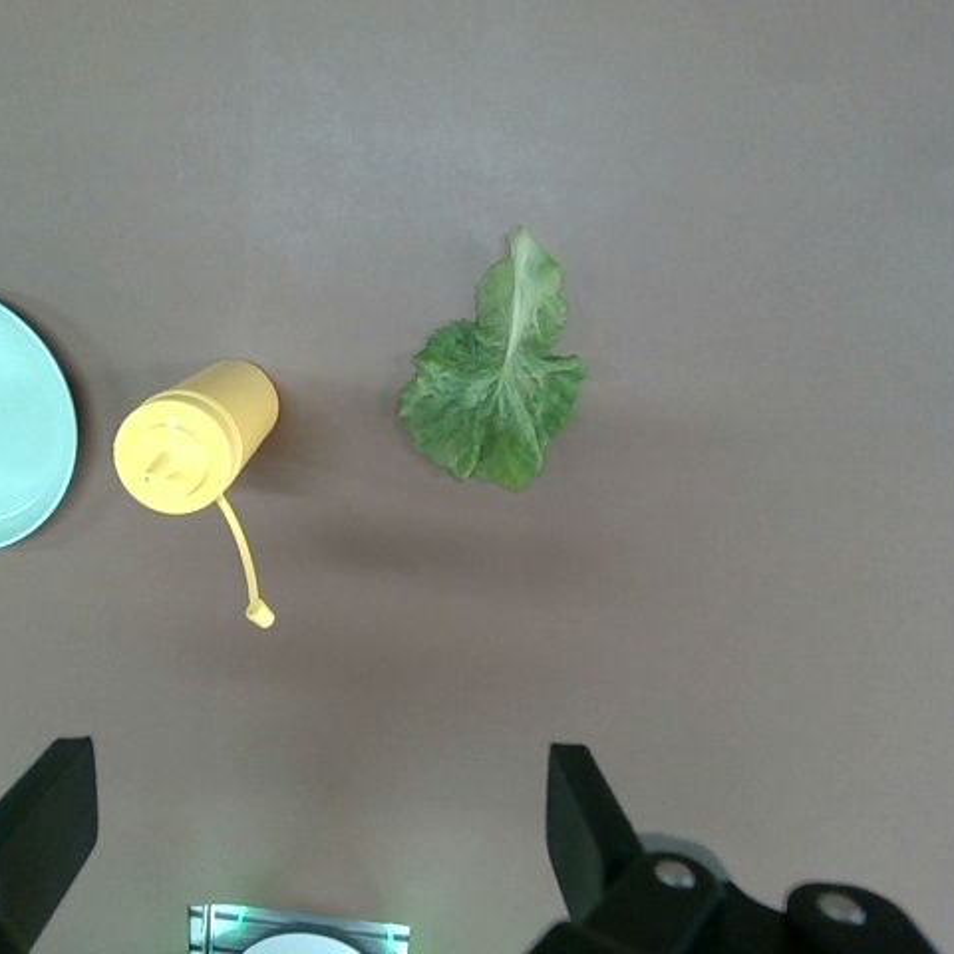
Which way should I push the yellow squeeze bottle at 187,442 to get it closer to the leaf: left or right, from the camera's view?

right

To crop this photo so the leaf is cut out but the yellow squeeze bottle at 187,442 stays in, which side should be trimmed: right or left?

right

